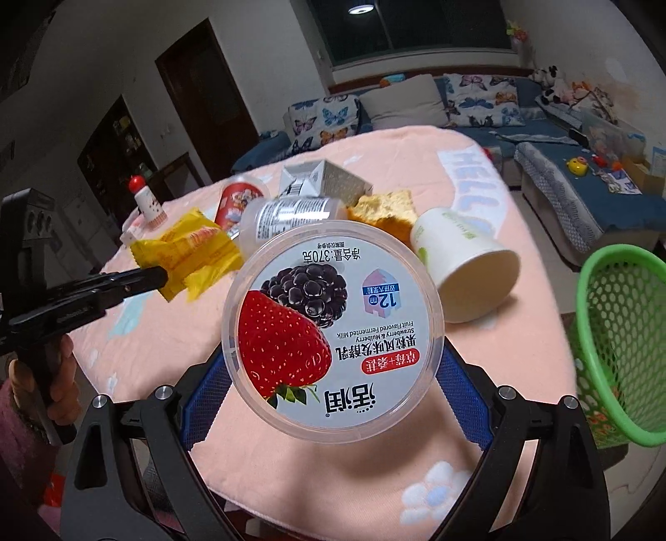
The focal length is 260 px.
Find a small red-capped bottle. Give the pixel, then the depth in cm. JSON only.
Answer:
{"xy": [148, 204], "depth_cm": 64.2}

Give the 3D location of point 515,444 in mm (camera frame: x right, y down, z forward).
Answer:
(47, 46, 42)

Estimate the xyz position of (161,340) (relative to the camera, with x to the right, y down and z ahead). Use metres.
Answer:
(-0.232, 0.096, 0.275)

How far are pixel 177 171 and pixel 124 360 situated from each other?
124.51 inches

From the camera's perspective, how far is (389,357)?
89mm

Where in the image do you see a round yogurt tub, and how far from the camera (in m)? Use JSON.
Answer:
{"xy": [333, 329], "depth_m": 0.088}

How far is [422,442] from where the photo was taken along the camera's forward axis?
127 mm

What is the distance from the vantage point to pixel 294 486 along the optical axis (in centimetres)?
12.4

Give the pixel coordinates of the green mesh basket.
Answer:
[620, 346]

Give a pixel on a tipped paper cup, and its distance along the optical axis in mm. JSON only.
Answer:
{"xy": [466, 271], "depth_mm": 147}

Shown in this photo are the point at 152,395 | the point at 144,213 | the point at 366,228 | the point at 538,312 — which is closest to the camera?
the point at 152,395

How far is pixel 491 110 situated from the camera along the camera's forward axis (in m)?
1.328

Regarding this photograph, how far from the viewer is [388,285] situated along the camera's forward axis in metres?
0.094

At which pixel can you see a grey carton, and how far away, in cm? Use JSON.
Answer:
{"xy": [321, 179], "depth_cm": 24.4}

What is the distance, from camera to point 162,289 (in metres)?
0.178

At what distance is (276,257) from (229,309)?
26 mm

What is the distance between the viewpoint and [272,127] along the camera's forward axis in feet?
7.006

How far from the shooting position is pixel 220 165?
8.450 feet

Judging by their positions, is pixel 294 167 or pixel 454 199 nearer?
pixel 294 167

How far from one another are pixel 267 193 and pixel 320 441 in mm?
399

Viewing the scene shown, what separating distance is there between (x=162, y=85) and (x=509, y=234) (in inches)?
133.45

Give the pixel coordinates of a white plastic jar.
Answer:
[291, 221]

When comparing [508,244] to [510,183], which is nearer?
[508,244]
